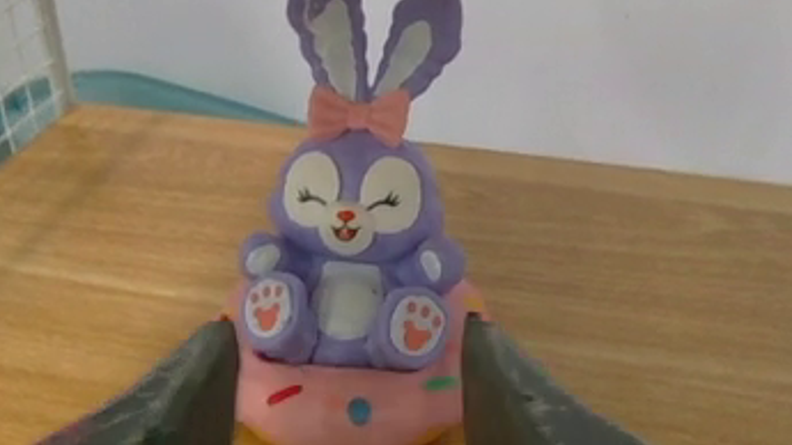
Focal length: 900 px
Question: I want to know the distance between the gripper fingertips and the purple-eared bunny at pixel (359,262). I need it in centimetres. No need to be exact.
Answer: About 4 cm.

